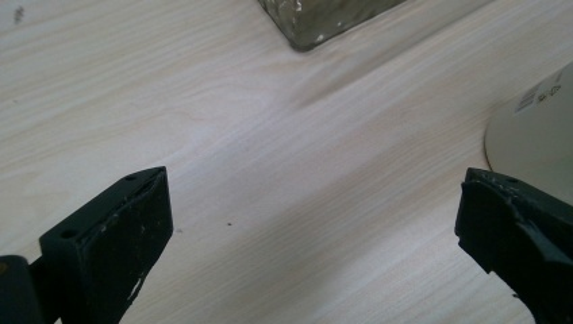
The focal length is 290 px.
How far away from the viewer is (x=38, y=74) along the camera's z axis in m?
0.197

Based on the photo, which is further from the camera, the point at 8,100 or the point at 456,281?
the point at 8,100

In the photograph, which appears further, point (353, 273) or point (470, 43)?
point (470, 43)

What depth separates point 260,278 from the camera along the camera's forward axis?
16.2cm

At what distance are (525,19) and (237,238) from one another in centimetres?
26.1

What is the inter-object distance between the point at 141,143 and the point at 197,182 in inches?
1.80

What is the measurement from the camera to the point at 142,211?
77 millimetres

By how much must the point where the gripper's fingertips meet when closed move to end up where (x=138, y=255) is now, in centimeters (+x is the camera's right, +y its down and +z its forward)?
(-4.8, 1.7, -3.8)

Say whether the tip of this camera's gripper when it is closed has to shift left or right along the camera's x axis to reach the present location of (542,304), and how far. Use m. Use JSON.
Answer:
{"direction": "right", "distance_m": 0.045}

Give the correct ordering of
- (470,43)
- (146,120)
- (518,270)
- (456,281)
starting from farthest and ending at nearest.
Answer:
(470,43), (146,120), (456,281), (518,270)

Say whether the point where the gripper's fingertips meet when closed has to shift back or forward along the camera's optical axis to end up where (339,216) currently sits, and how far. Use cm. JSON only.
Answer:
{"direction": "forward", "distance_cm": 5.9}

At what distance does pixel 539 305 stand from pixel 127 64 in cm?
23.7

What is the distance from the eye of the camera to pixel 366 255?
0.166 metres

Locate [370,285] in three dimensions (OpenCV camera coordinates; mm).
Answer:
(47, 68, 162)

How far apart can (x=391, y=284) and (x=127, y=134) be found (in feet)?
0.598

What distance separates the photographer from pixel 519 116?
0.540 feet

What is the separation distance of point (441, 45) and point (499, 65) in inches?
1.67

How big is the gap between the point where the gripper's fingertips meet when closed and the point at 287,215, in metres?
0.064

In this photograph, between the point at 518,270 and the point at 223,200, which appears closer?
the point at 518,270

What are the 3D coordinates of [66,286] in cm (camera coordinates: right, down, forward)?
(-4.4, 2.5, 5.8)

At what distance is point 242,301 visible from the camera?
159 millimetres

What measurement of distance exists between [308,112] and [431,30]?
0.115 metres

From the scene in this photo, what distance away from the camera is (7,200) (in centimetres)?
17.2

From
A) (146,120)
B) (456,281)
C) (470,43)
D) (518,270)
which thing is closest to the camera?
(518,270)

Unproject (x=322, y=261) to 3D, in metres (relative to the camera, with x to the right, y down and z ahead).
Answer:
(0.020, 0.056, 0.165)

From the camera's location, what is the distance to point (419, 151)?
18.6 cm

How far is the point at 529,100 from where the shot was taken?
6.38 inches
